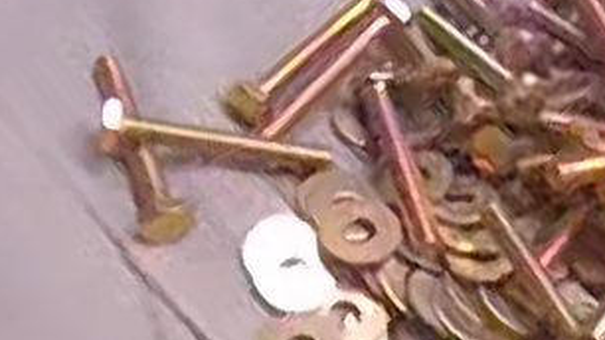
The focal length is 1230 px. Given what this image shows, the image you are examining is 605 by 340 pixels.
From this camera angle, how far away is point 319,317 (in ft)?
1.054

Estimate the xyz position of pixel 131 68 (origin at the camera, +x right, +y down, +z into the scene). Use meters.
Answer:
(-0.051, -0.030, 0.367)

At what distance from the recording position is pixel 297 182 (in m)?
0.341

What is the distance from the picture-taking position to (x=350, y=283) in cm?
32.5

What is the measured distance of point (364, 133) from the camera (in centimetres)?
35.8

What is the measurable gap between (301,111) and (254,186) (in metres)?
0.031

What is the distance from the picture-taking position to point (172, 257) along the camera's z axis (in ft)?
1.071

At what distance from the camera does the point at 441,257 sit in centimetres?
32.5

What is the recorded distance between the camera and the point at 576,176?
12.52 inches

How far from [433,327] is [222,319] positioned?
0.178 ft

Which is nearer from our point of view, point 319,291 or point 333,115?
point 319,291

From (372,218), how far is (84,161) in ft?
0.266

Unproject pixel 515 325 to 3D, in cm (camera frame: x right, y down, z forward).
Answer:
(5.4, 4.0, 31.8)

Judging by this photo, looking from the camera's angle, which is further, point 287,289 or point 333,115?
point 333,115

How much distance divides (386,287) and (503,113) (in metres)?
0.059

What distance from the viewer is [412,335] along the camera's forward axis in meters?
0.318

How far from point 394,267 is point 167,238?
0.199 ft

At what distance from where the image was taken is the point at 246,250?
0.327m

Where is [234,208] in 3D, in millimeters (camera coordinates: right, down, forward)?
(-19, 10, 336)

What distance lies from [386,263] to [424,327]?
0.019 metres
